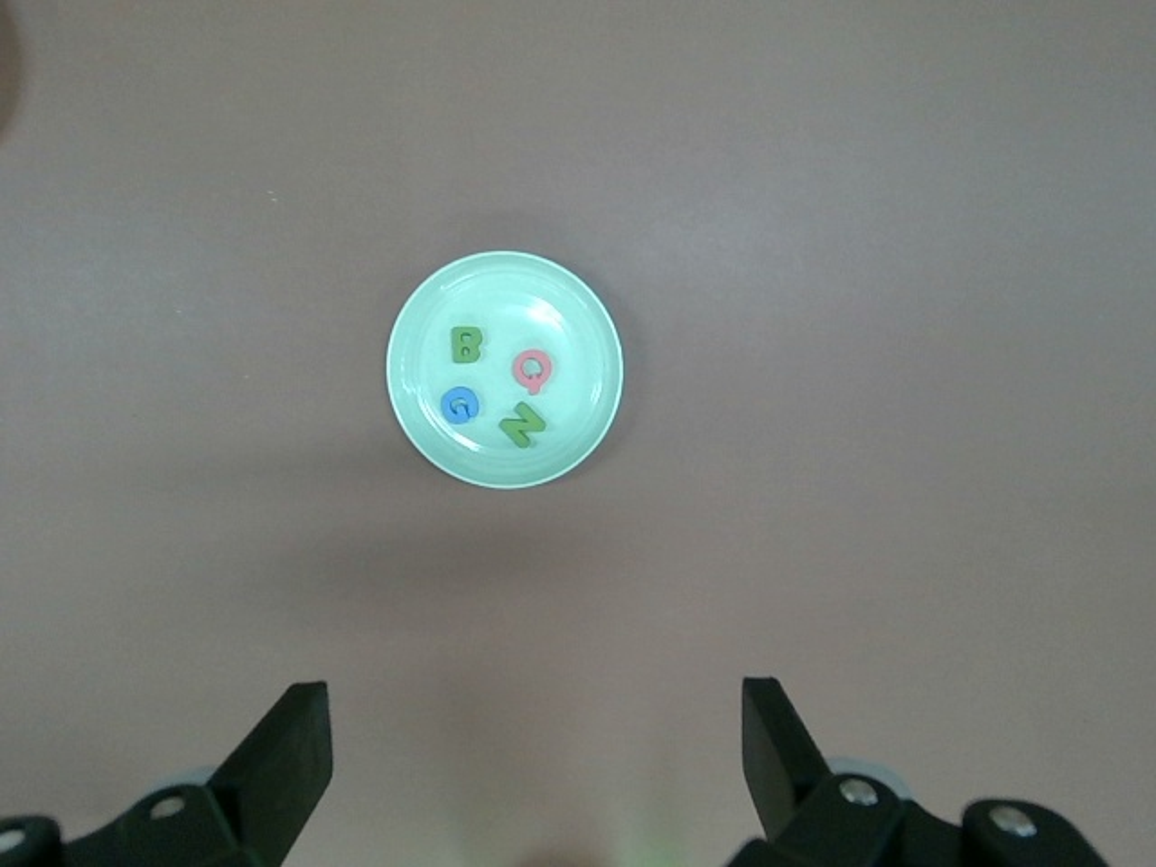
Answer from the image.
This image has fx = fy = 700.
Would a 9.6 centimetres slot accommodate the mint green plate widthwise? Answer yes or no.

No.

